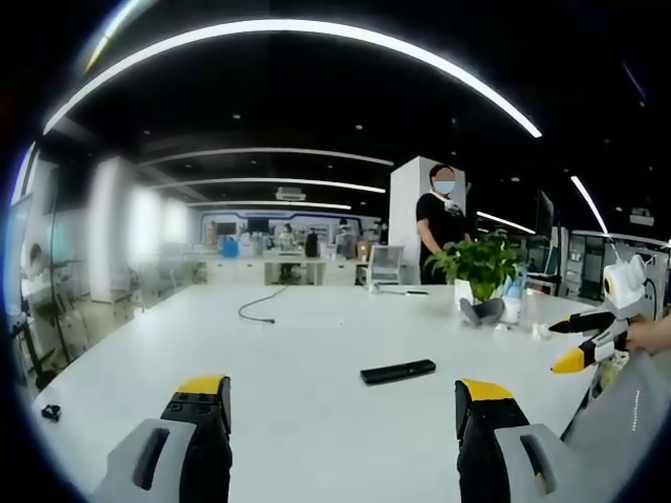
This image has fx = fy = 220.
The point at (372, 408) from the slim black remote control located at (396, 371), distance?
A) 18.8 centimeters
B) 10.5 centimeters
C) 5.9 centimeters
B

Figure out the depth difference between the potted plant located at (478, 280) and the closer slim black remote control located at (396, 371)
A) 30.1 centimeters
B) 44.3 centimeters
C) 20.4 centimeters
A

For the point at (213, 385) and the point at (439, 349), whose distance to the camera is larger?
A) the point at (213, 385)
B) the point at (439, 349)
B

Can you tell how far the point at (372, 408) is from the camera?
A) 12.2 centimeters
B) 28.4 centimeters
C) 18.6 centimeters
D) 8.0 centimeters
B

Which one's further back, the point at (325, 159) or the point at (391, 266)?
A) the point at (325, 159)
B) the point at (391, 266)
A

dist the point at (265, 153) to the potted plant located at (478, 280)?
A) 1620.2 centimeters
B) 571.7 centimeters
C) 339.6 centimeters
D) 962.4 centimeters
C

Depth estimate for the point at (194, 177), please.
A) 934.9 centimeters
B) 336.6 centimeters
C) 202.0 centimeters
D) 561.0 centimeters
B

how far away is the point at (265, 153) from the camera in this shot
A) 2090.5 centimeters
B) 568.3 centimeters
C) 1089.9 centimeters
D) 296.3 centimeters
D

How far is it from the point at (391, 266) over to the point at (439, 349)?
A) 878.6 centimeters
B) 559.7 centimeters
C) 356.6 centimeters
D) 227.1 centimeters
D

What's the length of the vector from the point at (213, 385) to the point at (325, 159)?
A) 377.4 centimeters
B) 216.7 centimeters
A

